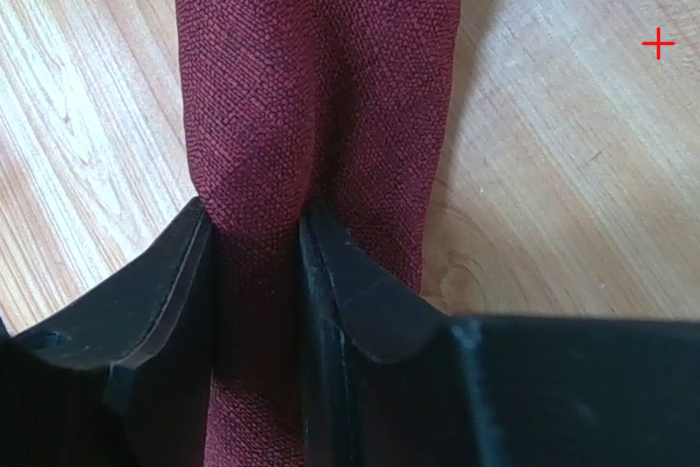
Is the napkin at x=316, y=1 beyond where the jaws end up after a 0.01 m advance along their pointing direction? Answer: Yes
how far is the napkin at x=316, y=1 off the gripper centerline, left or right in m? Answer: 0.013 m right
